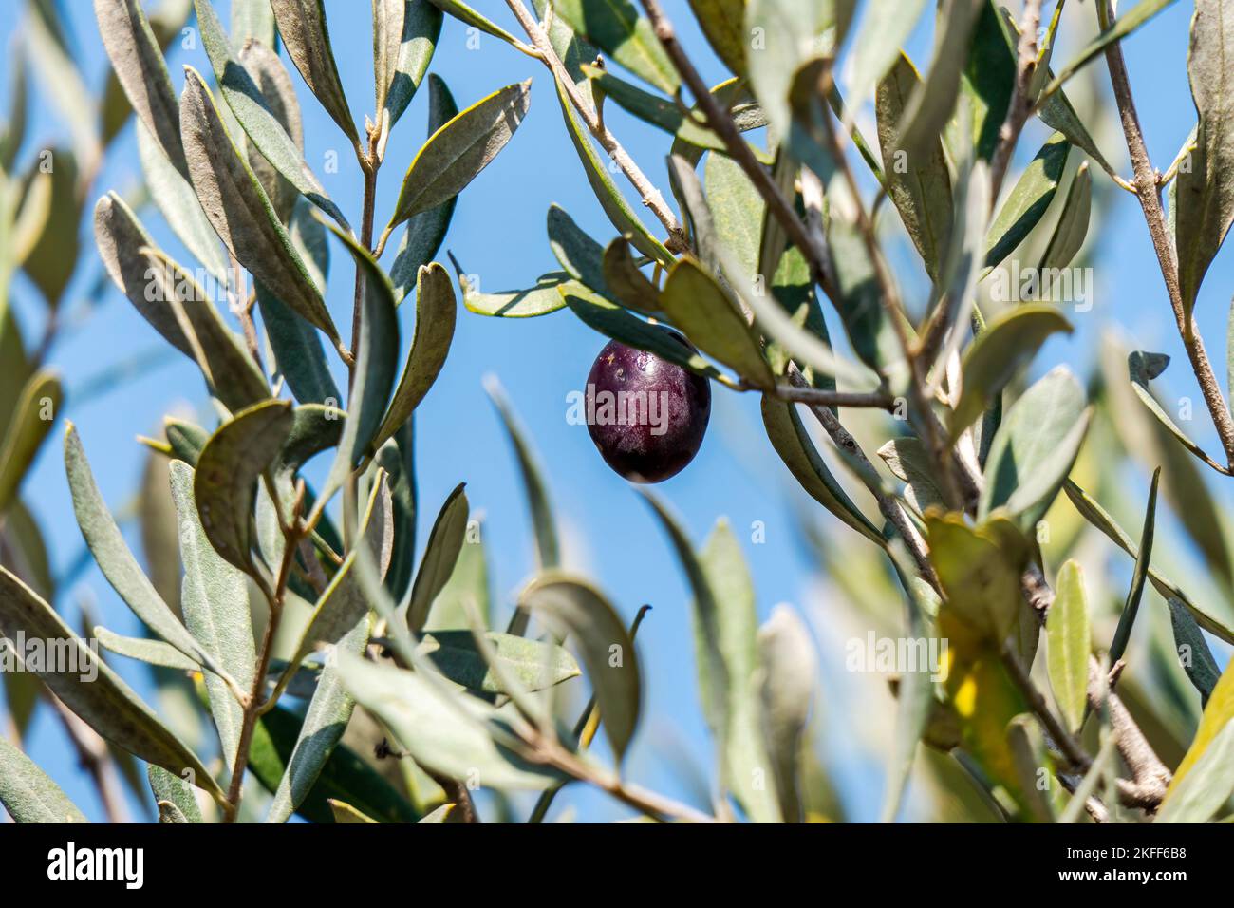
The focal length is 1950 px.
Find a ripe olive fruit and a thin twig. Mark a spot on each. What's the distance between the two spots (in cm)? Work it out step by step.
Ripe olive fruit: at (645, 411), depth ≈ 30.6 cm
Thin twig: at (1130, 747), depth ≈ 23.9 cm
Offset in the image plane ≈ 7.2 cm
Depth offset = 30.6 - 23.9 = 6.7 cm
Total distance = sqrt(offset in the image plane^2 + depth offset^2) = sqrt(7.2^2 + 6.7^2) = 9.8 cm
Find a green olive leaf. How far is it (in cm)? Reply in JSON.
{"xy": [214, 612], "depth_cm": 26.8}
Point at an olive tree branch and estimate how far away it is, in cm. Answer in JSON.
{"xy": [264, 650], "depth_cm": 24.5}
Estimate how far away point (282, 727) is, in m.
0.296
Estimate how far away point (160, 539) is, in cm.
37.2
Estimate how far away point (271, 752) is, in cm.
29.4
